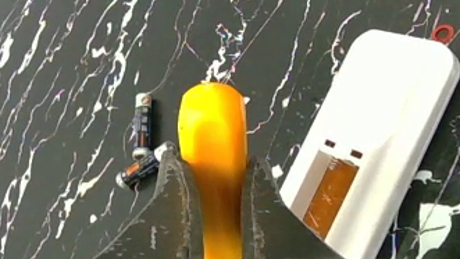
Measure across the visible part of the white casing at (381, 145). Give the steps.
True size: about 4.9 cm
Edge pixels: (316, 113), (419, 164)
Size in pixels = sqrt((419 - 316)^2 + (164 - 113)^2) = 115 px
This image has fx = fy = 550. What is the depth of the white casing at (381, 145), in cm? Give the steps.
Depth = focal length * true size / size in pixels = 550 * 4.9 / 115 = 23.4 cm
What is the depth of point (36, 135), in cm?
41.7
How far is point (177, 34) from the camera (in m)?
0.356
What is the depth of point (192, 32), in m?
0.346
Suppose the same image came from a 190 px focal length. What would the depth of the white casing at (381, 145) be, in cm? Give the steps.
Depth = focal length * true size / size in pixels = 190 * 4.9 / 115 = 8.1 cm
